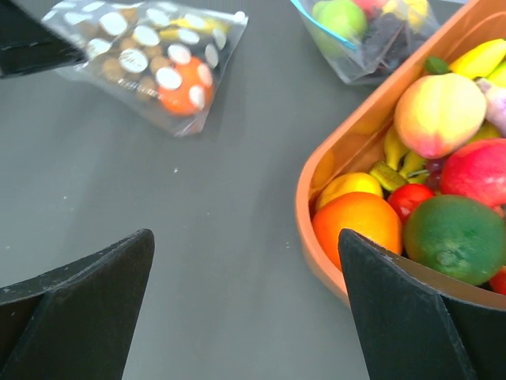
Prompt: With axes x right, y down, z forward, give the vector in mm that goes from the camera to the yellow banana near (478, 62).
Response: (224, -128, 304)

